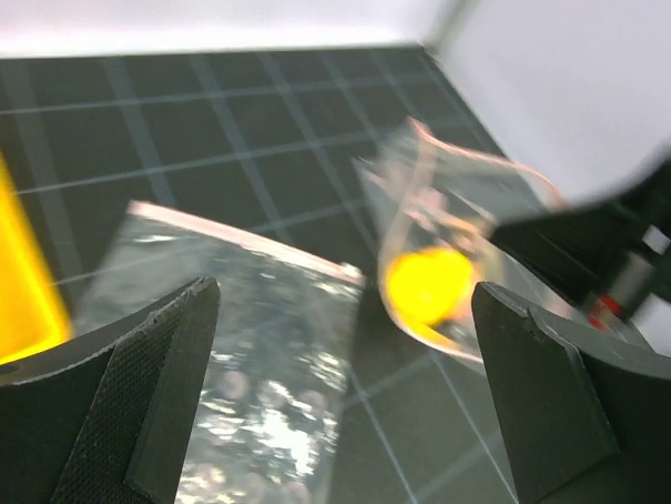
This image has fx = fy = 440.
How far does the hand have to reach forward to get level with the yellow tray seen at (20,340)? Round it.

3 in or so.

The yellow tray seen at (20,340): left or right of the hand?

Left, judging by the image.

